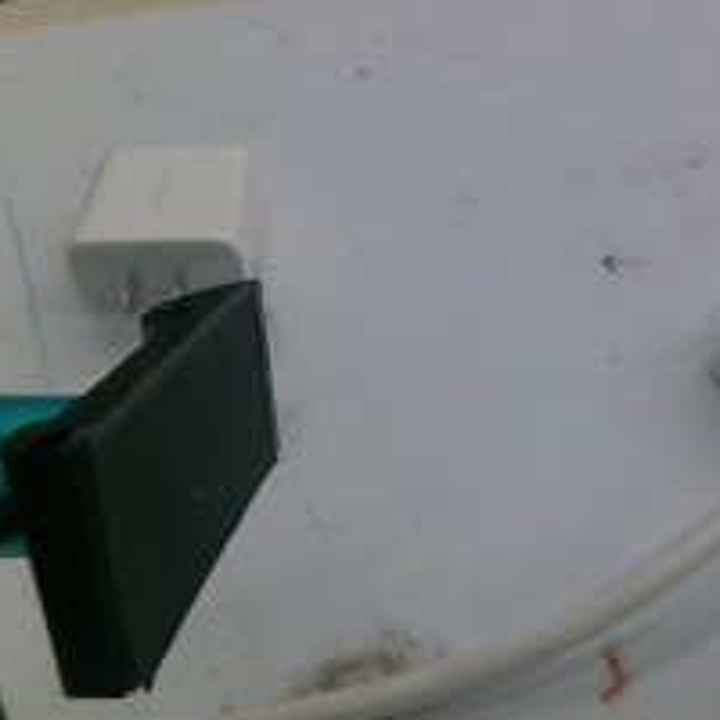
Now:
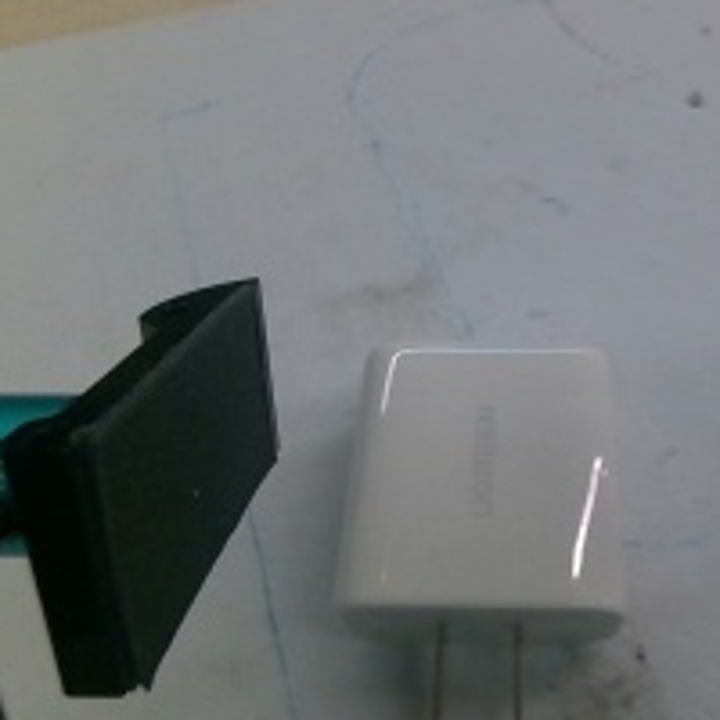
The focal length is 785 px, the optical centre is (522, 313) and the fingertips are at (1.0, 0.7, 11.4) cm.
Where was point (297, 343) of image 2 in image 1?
[66, 190]
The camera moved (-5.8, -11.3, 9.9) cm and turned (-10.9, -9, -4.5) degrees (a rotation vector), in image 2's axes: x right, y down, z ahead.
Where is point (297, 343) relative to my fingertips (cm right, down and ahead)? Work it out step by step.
In image 1: (66, 190)
Lens distortion: small
Without the rotation = (66, 190) rotated by (10.9, 9, 4.5) degrees = (216, 15)
Parallax in y = 15 − 343 = -328 px
Pixels from centre = 15 − 313 = -298 px
Depth = (focal length × move down − pixels from centre × move ahead) / parallax = (785 × (-11.3) − (-298) × 9.9) / (-328) = (-8870.5 − (-2950.2)) / (-328) = -5920.3 / (-328) = 18.0 cm
Right of the camera = (x − centre x) × depth / focal length = (297 − 522) × 18.0 / 785 = -5.2 cm
Down from the camera = (y − centre y) × depth / focal length = (343 − 313) × 18.0 / 785 = 0.7 cm
Offset = (right, down, depth) − fingertips = (-5.2, 0.7, 18.0) − (1.0, 0.7, 11.4) = (-6.2, 0.0, 6.6) cm
Between the fingers? no
